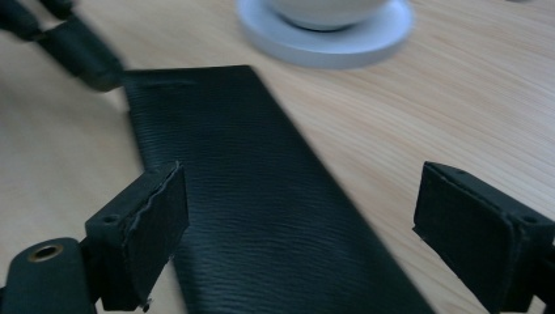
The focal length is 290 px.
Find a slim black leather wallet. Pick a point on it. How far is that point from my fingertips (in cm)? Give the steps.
Where the fingertips would meet: pixel (299, 178), depth ≈ 11.2 cm
Slim black leather wallet: pixel (282, 251), depth ≈ 13.5 cm
Forward = object depth - fingertip depth = 13.5 - 11.2 = 2.3 cm
Right of the fingertips ≈ -0.6 cm
Down from the fingertips ≈ 3.6 cm
Total distance = √(forward² + right² + down²) = √(2.3² + (-0.6)² + 3.6²) = 4.3 cm
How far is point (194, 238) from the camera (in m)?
0.137
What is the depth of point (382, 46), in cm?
23.4
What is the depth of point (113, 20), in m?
0.267
